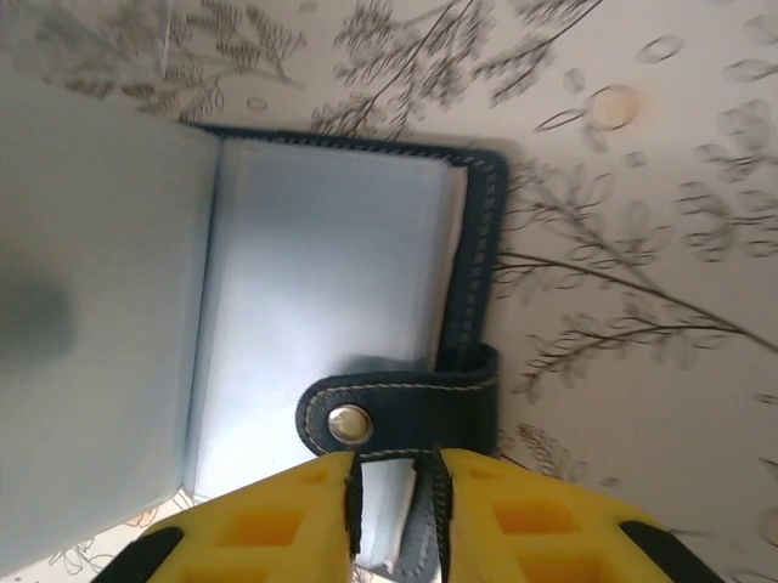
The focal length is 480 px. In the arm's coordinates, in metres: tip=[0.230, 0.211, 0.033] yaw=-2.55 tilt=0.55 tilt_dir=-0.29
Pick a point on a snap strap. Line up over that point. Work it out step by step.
Snap strap: pixel (400, 412)
Where the gripper would land: (413, 455)
Gap right in the picture ≈ -0.002 m
Gap up in the picture ≈ 0.010 m
Picture right, in the arm's axes = (cos(yaw), sin(yaw)) = (cos(-2.55), sin(-2.55)) = (-0.830, -0.558)
Picture up, in the arm's axes = (-sin(yaw), cos(yaw)) = (0.558, -0.830)
Move = gap right · picture right + gap up · picture up = -0.002 · (-0.830, -0.558) + 0.010 · (0.558, -0.830) = (0.007, -0.007) m
Target = tip + move = (0.230, 0.211) + (0.007, -0.007) = (0.237, 0.204) m
Length of the move = √(0.007² + (-0.007)²) = 0.010 m
Already lined up (within 0.02 m)? 0.010 < 0.02, so yes
